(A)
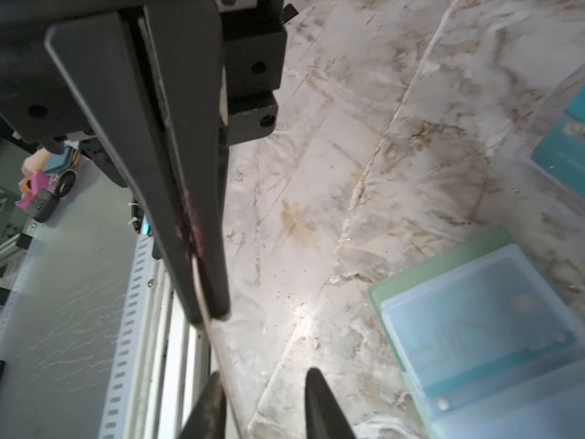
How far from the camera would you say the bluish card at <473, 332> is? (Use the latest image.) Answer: approximately 8.2 inches
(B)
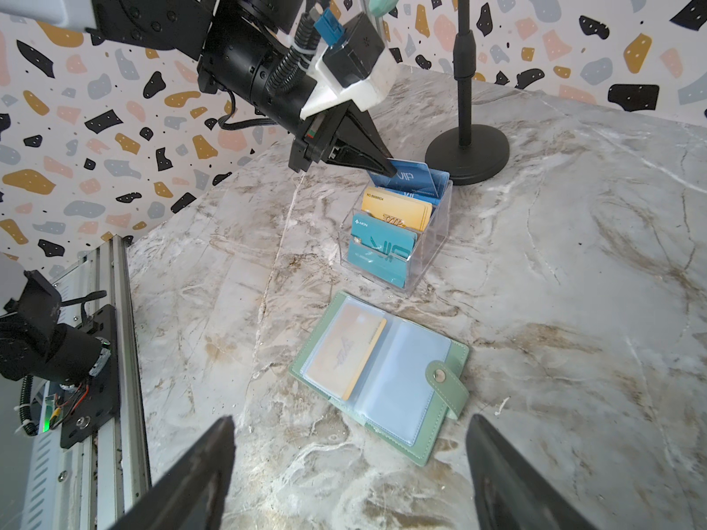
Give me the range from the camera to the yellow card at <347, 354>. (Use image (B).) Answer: approximately 12.0 inches
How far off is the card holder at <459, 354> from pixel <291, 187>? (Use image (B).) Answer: approximately 15.4 inches
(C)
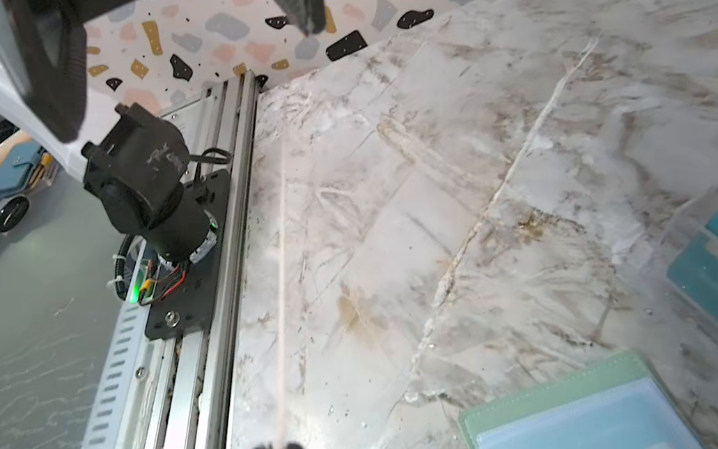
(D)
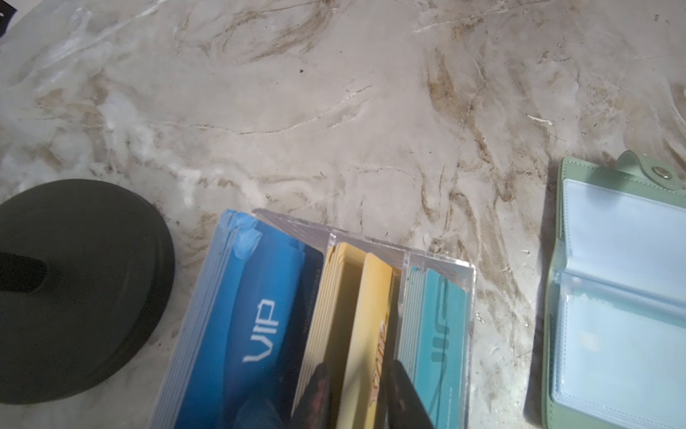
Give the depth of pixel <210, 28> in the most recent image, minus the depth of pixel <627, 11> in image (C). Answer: -9.8 inches
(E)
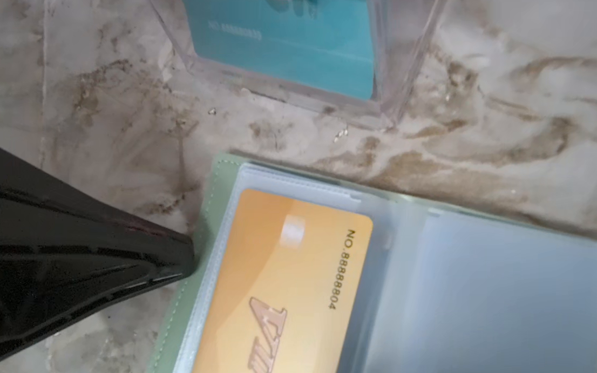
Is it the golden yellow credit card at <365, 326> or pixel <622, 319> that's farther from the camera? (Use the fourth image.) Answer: pixel <622, 319>
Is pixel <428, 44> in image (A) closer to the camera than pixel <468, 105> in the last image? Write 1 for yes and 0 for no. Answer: 0
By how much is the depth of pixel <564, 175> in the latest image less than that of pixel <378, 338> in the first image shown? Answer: 5.5 inches
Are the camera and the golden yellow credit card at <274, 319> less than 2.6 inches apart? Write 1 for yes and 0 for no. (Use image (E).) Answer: 0
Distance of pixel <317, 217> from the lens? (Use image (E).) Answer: approximately 4.9 inches
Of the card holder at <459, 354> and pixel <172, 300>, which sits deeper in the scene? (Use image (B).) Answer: pixel <172, 300>
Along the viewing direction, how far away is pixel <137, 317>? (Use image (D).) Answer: approximately 5.9 inches
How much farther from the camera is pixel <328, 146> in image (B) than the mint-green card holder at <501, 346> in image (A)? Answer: 3.7 inches
